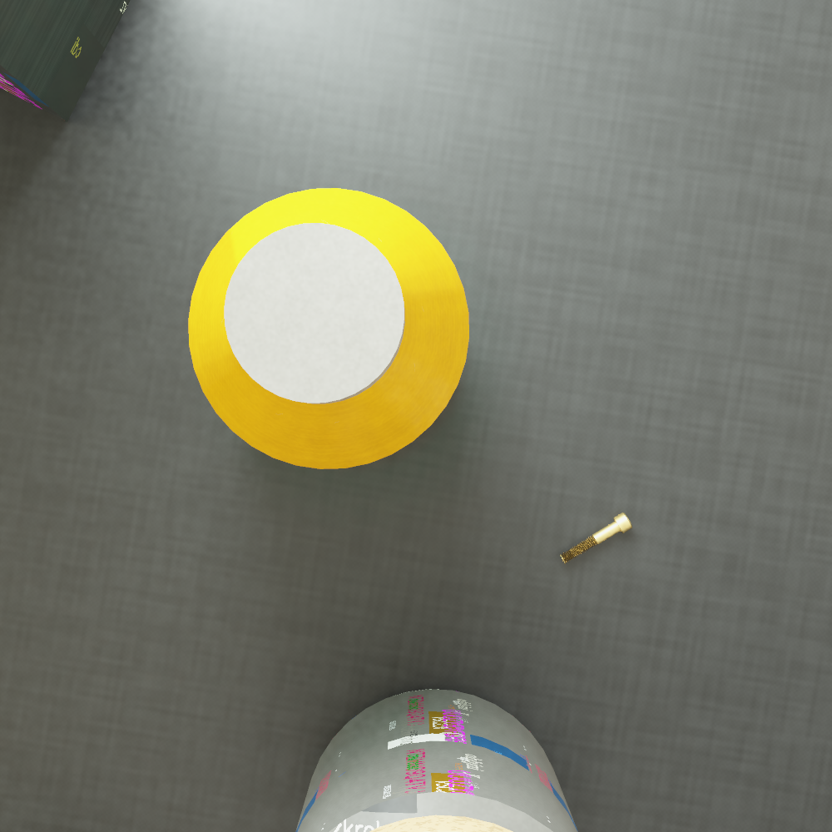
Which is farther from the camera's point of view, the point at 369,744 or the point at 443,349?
the point at 369,744

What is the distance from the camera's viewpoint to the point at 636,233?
0.429m

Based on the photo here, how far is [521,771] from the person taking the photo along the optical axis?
347 millimetres

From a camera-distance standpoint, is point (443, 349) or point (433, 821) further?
point (443, 349)

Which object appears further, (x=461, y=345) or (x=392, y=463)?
(x=392, y=463)

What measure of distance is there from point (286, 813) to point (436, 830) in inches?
5.88

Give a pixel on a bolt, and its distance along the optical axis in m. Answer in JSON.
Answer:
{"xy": [599, 537], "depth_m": 0.425}

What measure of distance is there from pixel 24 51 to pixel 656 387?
0.575ft

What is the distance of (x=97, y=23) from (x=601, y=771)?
22.6cm

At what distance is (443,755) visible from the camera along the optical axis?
0.338 meters

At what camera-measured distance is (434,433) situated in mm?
429

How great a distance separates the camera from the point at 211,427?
0.429 metres

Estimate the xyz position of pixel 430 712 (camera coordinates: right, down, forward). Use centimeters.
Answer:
(0.3, 6.9, 38.8)

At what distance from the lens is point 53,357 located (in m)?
0.429

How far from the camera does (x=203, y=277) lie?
1.053 feet

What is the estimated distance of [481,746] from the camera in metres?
0.354

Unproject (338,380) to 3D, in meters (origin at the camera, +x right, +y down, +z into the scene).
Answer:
(-0.013, -0.006, 0.278)

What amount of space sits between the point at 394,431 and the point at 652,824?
164mm
